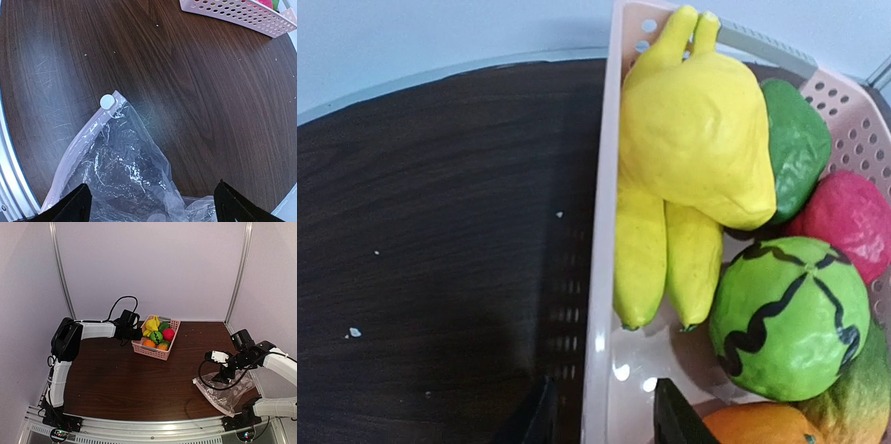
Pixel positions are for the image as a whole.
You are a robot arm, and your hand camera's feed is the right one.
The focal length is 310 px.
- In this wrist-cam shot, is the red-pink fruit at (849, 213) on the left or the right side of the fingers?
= right
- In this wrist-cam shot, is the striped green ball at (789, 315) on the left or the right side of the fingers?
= right
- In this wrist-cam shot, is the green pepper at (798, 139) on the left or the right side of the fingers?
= right
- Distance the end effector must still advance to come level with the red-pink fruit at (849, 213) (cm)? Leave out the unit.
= 6.3
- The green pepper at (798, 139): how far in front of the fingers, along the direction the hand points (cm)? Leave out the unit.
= 9.4
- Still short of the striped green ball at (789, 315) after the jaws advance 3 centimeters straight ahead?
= No.
